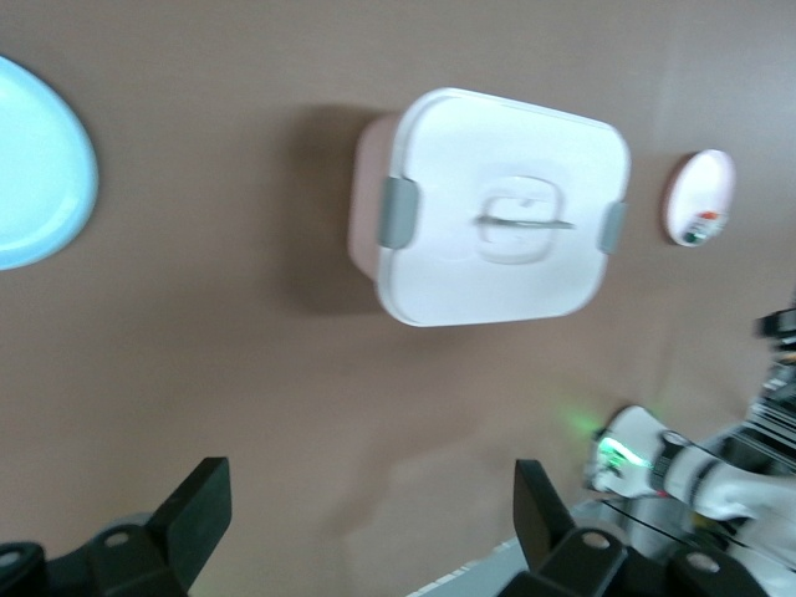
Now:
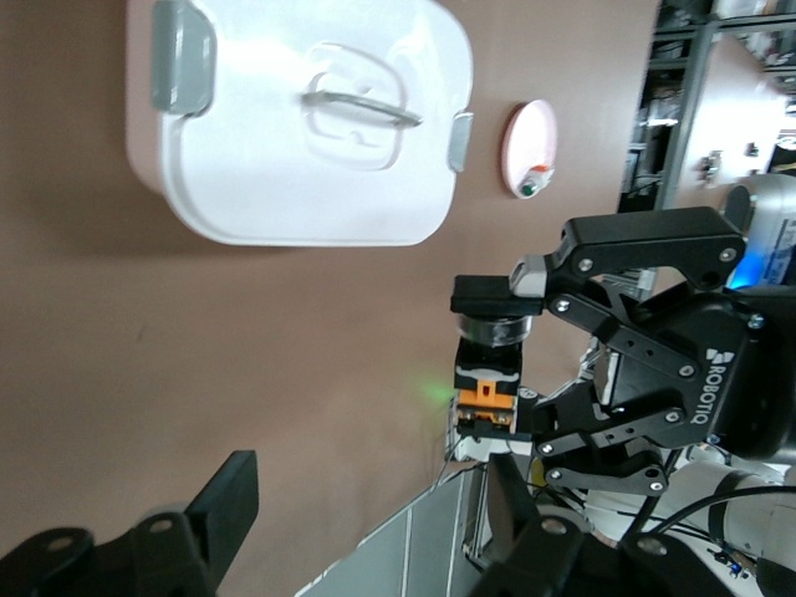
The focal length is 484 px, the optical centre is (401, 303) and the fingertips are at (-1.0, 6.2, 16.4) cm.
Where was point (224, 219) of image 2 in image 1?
[417, 312]
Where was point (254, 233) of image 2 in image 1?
[436, 319]
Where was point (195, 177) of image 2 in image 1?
[401, 287]
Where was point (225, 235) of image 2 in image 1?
[416, 322]
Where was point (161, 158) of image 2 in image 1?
[377, 272]
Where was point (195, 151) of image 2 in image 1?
[402, 270]
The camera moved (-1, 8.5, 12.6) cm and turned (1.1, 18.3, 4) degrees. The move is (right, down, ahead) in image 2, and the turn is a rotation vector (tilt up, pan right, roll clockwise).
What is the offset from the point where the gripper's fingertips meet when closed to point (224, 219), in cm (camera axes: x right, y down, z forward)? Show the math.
In image 1: (417, 312)
Lens distortion: small
Corrected for the turn = (417, 312) rotated by (-1.1, -18.3, -4) degrees = (260, 326)
Shift in y = 326 - 219 = 107 px
Pixels from centre = 326 - 303 = 23 px
Depth = (focal length * move down - pixels from centre * move ahead) / shift = (484 * 8.5 - 23 * 12.6) / 107 = (4114 - 289.8) / 107 = 3824.2 / 107 = 35.7 cm
Right of the camera ~ -13.2 cm
Down from the camera ~ -6.3 cm
From the fingertips = (right, down, depth) - fingertips = (-13.2, -6.3, 35.7) - (-1.0, 6.2, 16.4) = (-12.2, -12.5, 19.3) cm
Between the fingers? no
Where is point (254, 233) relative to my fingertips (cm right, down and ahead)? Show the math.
In image 1: (436, 319)
Lens distortion: small
Corrected for the turn = (436, 319) rotated by (-1.1, -18.3, -4) degrees = (280, 332)
Shift in y = 332 - 233 = 99 px
Pixels from centre = 332 - 303 = 29 px
Depth = (focal length * move down - pixels from centre * move ahead) / shift = (484 * 8.5 - 29 * 12.6) / 99 = (4114 - 365.4) / 99 = 3748.6 / 99 = 37.9 cm
Right of the camera = (x - centre x) * depth / focal length = (254 - 401) * 37.9 / 484 = -11.5 cm
Down from the camera = (y - centre y) * depth / focal length = (233 - 303) * 37.9 / 484 = -5.5 cm
From the fingertips = (right, down, depth) - fingertips = (-11.5, -5.5, 37.9) - (-1.0, 6.2, 16.4) = (-10.5, -11.7, 21.5) cm
Between the fingers? no
